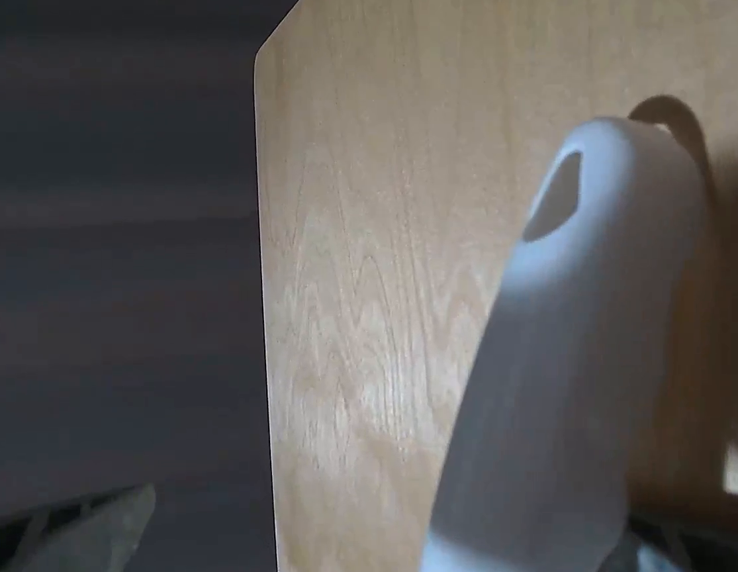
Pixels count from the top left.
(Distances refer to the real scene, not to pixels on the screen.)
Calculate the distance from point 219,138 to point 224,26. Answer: approx. 16.6 cm
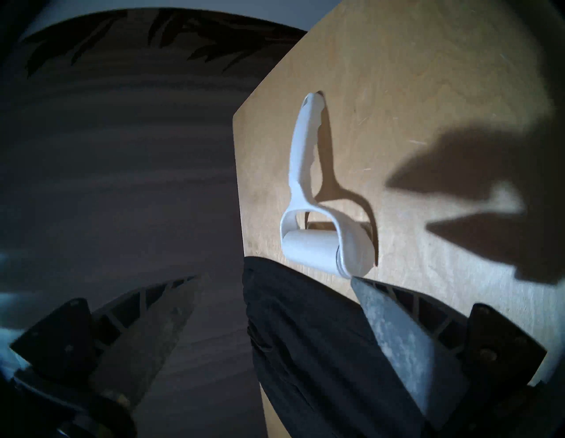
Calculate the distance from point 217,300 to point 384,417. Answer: approx. 118.3 cm
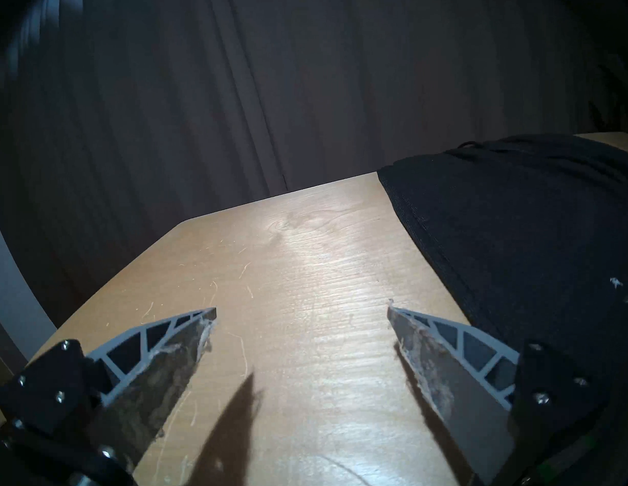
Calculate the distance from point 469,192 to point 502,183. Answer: approx. 4.7 cm
